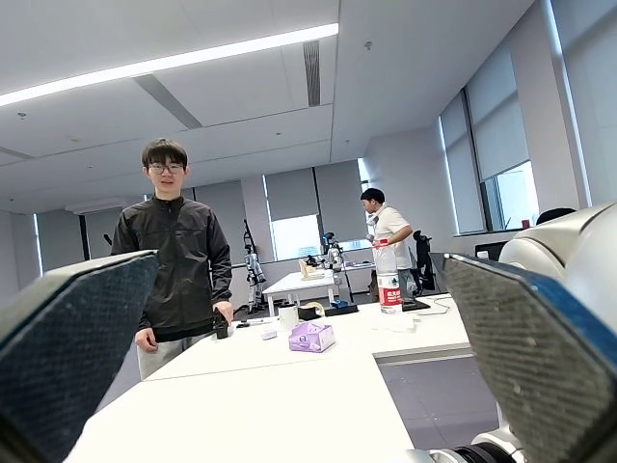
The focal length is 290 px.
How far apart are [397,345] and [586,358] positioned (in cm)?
80.1

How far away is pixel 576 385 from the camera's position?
2.65 inches

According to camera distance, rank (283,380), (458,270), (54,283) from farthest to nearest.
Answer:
(283,380), (458,270), (54,283)

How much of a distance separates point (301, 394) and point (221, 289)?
0.74 metres

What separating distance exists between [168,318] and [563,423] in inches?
50.46

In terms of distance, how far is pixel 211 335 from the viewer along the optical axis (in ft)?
3.84

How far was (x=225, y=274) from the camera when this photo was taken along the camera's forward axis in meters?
1.27

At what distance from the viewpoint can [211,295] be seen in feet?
4.05

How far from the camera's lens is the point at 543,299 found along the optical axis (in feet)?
0.23

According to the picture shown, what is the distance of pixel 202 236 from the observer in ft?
4.15

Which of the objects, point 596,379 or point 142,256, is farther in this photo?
point 142,256

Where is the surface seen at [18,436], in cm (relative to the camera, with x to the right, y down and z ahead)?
(-5.3, 3.5, 5.2)

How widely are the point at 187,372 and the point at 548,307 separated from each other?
895mm

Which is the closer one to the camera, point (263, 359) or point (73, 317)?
point (73, 317)

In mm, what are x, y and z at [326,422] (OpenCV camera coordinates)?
(31, 295, 492)

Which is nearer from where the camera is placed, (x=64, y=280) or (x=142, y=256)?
(x=64, y=280)

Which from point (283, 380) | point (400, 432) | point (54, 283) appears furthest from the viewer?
point (283, 380)

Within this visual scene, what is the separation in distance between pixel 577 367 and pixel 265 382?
0.70 meters

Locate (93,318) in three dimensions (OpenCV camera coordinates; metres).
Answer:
(-0.049, 0.017, 0.067)

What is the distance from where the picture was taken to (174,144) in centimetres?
121.7

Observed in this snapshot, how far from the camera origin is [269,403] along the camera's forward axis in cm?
58.0

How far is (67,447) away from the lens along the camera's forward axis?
0.206ft

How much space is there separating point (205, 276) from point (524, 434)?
1.26 metres
